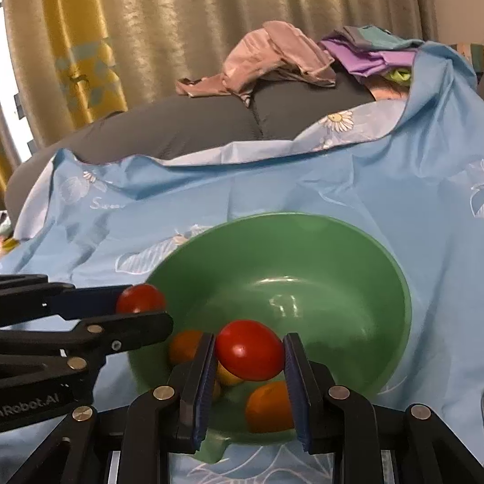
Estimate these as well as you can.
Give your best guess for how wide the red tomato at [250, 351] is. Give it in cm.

3cm.

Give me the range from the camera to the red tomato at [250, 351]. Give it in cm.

11cm.

